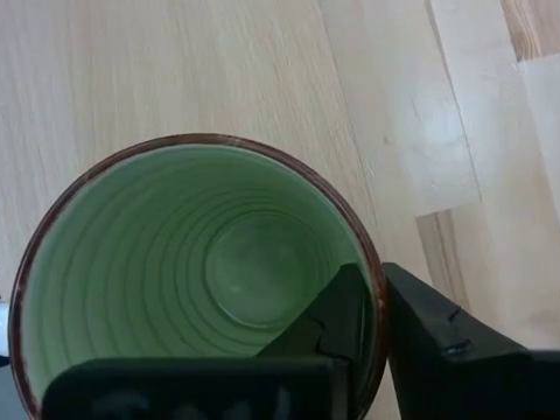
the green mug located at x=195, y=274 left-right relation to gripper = left
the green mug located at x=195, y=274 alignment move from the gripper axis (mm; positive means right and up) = -65, -22
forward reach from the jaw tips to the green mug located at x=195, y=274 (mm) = 38
